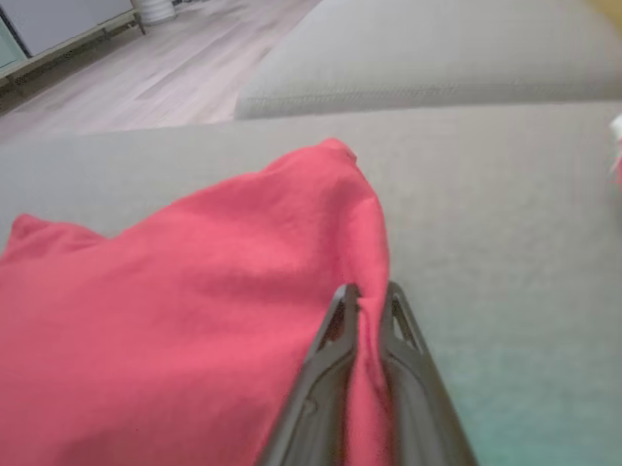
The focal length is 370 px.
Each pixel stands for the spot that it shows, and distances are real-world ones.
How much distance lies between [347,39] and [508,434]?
553 mm

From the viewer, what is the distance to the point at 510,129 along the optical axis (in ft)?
0.818

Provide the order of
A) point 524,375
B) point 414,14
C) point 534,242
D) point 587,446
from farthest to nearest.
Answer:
point 414,14 → point 534,242 → point 524,375 → point 587,446

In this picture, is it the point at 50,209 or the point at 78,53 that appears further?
the point at 78,53

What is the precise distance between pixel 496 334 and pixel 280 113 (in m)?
0.437

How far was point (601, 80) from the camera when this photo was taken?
0.385 m

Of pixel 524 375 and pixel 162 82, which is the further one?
pixel 162 82

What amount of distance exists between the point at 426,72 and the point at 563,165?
0.288 m

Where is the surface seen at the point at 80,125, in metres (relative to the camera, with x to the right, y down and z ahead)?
(-0.909, -0.426, 1.632)

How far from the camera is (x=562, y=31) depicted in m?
0.451

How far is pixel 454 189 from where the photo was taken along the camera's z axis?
0.670 feet

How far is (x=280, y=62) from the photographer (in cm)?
55.2

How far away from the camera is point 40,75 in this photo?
244.5 centimetres

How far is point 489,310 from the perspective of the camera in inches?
5.57

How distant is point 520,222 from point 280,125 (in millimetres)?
221

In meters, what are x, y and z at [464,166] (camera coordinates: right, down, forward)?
(0.094, -0.041, 0.221)

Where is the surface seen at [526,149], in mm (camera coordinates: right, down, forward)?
(137, -54, 224)

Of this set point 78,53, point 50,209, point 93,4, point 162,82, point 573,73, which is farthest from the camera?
point 78,53

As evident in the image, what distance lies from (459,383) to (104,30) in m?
3.197

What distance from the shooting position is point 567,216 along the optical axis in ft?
0.560

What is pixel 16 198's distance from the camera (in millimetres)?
311

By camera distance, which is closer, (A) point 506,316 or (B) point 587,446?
(B) point 587,446

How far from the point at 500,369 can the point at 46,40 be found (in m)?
2.695
